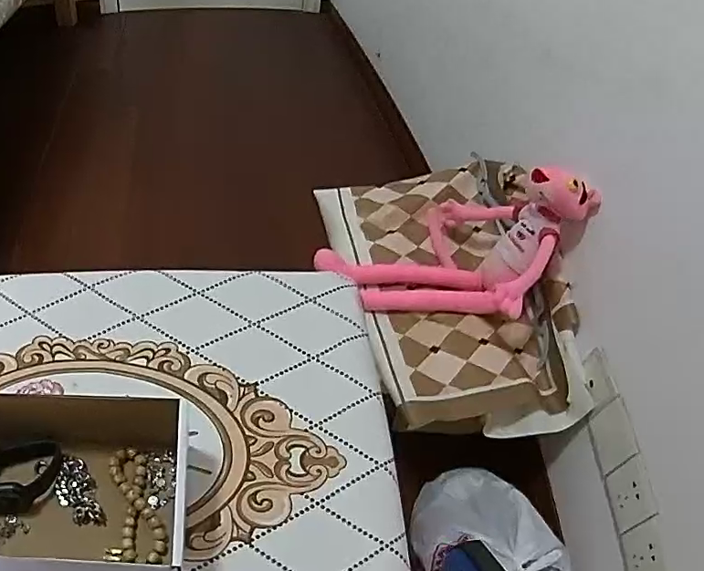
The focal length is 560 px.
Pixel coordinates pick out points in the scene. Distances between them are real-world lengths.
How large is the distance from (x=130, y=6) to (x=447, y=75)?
1.572 m

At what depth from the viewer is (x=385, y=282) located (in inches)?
35.17

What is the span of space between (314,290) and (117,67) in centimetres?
158.3

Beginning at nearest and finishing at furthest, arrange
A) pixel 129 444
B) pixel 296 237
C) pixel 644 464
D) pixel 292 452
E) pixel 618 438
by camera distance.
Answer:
pixel 129 444
pixel 292 452
pixel 644 464
pixel 618 438
pixel 296 237

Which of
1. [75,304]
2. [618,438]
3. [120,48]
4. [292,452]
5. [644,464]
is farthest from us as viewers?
[120,48]

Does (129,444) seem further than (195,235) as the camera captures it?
No

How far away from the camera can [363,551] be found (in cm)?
38.9

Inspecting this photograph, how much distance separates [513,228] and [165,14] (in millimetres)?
1926

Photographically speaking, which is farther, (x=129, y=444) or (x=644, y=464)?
(x=644, y=464)

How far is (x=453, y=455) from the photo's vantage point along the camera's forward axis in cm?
93.0

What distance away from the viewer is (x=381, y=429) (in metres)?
0.466

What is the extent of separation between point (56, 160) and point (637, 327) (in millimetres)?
1373

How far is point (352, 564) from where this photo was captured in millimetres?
381

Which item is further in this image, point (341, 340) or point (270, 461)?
point (341, 340)

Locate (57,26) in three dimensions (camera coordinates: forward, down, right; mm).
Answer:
(1964, -1152, -1135)

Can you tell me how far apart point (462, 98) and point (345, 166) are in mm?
413

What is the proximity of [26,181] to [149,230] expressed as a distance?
1.306 feet

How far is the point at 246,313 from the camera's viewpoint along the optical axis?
1.700 feet

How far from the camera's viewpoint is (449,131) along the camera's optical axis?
1304mm

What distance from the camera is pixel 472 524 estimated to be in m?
0.748

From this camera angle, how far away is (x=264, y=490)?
0.404m

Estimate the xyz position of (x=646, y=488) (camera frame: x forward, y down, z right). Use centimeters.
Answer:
(65.3, 24.2, 41.3)

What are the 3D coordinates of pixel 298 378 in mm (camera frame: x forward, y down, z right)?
(481, 80, -46)
